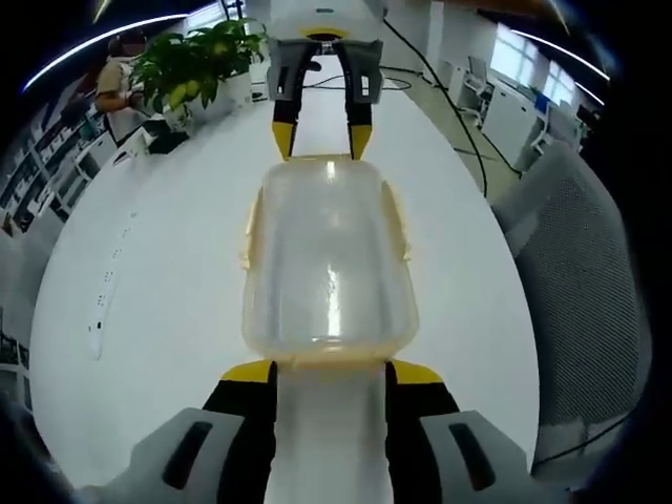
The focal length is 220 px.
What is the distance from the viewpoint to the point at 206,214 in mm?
266

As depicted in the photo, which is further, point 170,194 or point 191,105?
point 191,105

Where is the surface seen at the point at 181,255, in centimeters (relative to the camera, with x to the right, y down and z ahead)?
(-18.9, -0.5, 23.3)

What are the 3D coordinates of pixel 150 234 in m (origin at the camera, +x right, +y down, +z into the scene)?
(-0.276, -0.038, 0.254)

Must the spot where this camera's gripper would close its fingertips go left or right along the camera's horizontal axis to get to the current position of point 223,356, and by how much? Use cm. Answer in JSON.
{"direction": "left", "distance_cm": 9.9}

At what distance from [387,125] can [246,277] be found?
1.294 feet

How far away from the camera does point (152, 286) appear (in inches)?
8.30

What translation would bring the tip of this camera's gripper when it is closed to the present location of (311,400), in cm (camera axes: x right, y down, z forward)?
(-1.5, 6.7, 3.4)

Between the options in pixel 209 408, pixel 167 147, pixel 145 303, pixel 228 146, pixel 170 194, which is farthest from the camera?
pixel 167 147

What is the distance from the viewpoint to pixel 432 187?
0.935 ft

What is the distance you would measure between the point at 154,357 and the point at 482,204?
475 mm

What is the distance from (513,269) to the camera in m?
0.216

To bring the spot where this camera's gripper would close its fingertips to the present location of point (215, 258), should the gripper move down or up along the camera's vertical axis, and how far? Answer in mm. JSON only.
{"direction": "up", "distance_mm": 51}

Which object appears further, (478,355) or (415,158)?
(415,158)

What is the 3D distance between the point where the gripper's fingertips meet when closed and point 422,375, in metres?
0.059

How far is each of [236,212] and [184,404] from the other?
23.5 centimetres

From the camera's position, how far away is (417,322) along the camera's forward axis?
18.8 cm

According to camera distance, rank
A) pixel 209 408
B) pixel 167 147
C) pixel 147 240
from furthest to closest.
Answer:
pixel 167 147, pixel 147 240, pixel 209 408

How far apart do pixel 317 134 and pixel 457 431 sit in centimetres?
42.7

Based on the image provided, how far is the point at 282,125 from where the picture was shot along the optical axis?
0.575ft

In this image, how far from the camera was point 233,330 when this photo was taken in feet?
0.620

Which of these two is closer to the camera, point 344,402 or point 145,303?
point 344,402

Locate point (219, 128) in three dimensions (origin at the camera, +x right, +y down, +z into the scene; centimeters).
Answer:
(-26.7, -31.3, 41.4)

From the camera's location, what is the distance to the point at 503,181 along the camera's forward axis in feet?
5.186

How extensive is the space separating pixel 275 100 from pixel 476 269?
27.2cm

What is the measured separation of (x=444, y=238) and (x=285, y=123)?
0.701 feet

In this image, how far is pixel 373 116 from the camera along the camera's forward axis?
408 mm
